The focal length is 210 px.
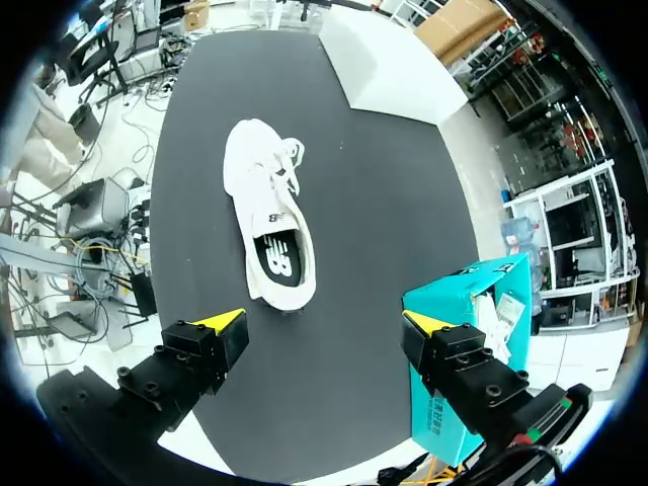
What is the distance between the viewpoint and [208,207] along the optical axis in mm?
293

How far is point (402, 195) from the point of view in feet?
1.351

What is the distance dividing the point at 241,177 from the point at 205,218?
0.348 feet

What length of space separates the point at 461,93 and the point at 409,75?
0.207 m

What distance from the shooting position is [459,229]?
0.456m

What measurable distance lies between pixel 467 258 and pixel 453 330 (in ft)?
1.589

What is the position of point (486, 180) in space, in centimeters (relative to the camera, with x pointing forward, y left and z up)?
(190.2, -186.8, 67.6)

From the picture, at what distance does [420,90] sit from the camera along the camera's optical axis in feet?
1.182

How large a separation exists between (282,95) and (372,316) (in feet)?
1.528

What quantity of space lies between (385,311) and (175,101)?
1.949 feet

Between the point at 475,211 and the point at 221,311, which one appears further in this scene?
the point at 475,211

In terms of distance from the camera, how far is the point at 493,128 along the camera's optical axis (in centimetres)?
247.4

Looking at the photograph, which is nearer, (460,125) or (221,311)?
(221,311)

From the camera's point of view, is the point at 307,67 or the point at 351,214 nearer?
the point at 351,214

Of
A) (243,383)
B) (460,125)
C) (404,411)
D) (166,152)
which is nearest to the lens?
(243,383)

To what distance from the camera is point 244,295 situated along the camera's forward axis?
0.288 m

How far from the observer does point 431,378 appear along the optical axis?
65 millimetres

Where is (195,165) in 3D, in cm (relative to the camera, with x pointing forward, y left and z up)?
(29.6, 21.6, 12.3)

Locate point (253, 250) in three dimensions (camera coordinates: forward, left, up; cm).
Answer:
(22.6, 7.8, -1.3)

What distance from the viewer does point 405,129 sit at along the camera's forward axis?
46.3cm

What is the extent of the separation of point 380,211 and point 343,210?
2.92 inches

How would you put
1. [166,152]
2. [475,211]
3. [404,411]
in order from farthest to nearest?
[475,211] → [404,411] → [166,152]

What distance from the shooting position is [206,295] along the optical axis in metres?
0.270
